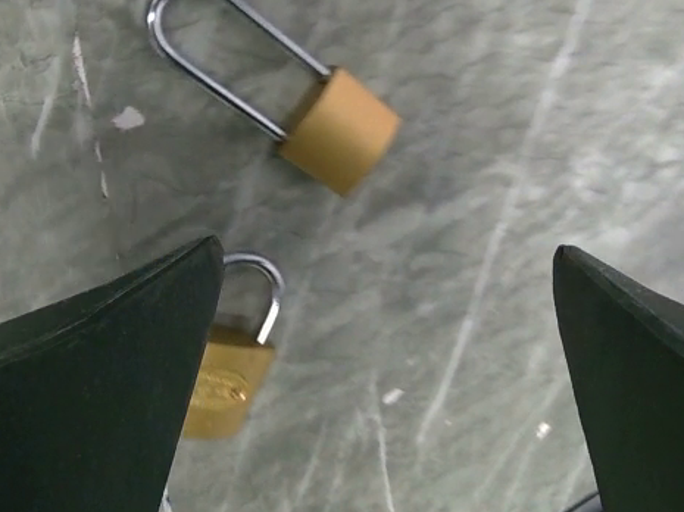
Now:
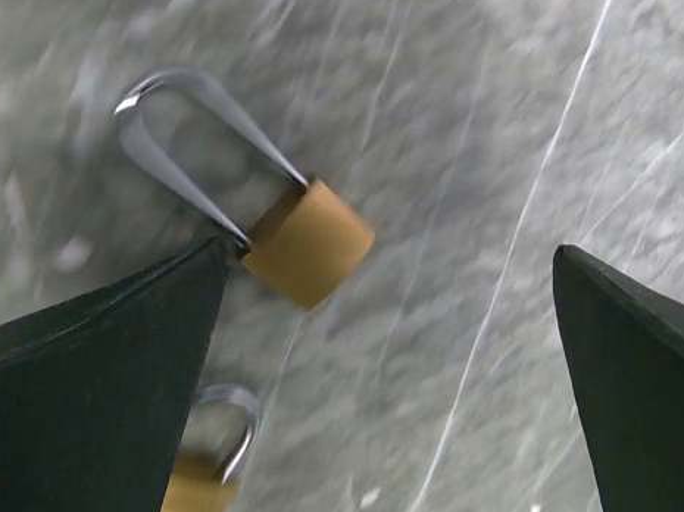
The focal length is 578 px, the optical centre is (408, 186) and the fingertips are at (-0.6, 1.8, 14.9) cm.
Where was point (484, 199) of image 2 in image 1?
[500, 104]
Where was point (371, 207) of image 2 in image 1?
[398, 100]
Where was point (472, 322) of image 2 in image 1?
[488, 227]
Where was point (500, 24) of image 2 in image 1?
out of view
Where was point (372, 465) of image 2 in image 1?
[395, 363]
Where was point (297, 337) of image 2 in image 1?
[329, 224]
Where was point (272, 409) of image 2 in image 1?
[305, 294]
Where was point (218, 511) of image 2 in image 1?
[256, 378]
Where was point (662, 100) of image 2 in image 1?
[664, 24]
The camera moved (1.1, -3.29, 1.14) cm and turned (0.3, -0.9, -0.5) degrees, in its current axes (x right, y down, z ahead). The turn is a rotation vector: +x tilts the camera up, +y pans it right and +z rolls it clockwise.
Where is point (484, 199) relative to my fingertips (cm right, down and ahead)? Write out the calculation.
Match in image 1: (500, 104)
Lens distortion: small
Without the rotation = (500, 104) rotated by (-0.3, 0.9, 0.5) degrees = (510, 108)
Parallax in y = 108 - 199 = -91 px
Pixels from centre = 108 - 186 = -78 px
Depth = (focal length * move down - pixels from centre * move ahead) / parallax = (578 * (-3.29) - (-78) * 1.14) / (-91) = (-1901.62 - (-88.92)) / (-91) = -1812.7 / (-91) = 19.9 cm
Right of the camera = (x - centre x) * depth / focal length = (484 - 408) * 19.9 / 578 = 2.6 cm
Down from the camera = (y - centre y) * depth / focal length = (199 - 186) * 19.9 / 578 = 0.4 cm
Offset = (right, down, depth) - fingertips = (2.6, 0.4, 19.9) - (-0.6, 1.8, 14.9) = (3.2, -1.4, 5.0) cm
Between the fingers? no
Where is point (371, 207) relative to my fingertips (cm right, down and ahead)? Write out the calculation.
Match in image 1: (398, 100)
Lens distortion: small
Without the rotation = (398, 100) rotated by (-0.3, 0.9, 0.5) degrees = (408, 103)
Parallax in y = 103 - 207 = -104 px
Pixels from centre = 103 - 186 = -83 px
Depth = (focal length * move down - pixels from centre * move ahead) / parallax = (578 * (-3.29) - (-83) * 1.14) / (-104) = (-1901.62 - (-94.62)) / (-104) = -1807 / (-104) = 17.4 cm
Right of the camera = (x - centre x) * depth / focal length = (371 - 408) * 17.4 / 578 = -1.1 cm
Down from the camera = (y - centre y) * depth / focal length = (207 - 186) * 17.4 / 578 = 0.6 cm
Offset = (right, down, depth) - fingertips = (-1.1, 0.6, 17.4) - (-0.6, 1.8, 14.9) = (-0.5, -1.2, 2.5) cm
Between the fingers? no
